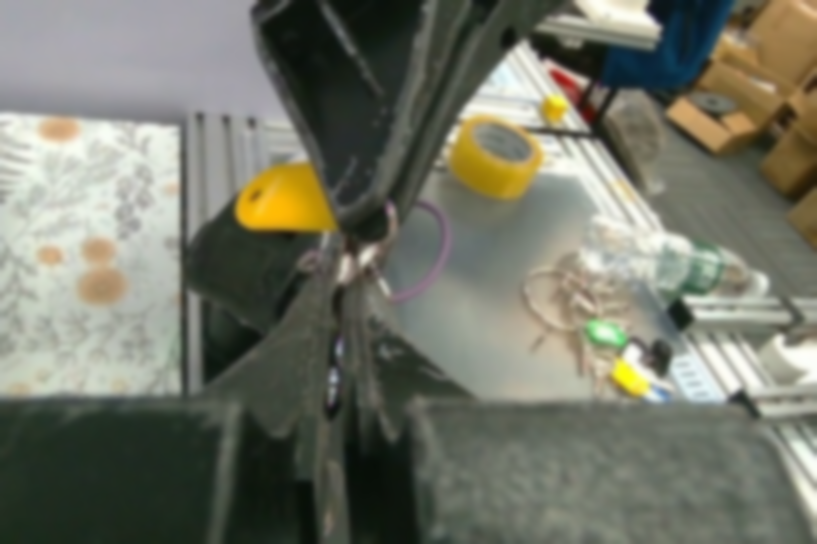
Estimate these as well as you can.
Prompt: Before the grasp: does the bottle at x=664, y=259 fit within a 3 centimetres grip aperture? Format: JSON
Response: {"estimate": false}

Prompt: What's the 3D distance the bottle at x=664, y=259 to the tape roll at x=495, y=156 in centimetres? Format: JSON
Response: {"estimate_cm": 22.0}

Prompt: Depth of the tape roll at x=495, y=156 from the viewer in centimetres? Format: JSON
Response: {"estimate_cm": 73.4}

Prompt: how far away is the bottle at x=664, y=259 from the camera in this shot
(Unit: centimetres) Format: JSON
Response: {"estimate_cm": 66.8}

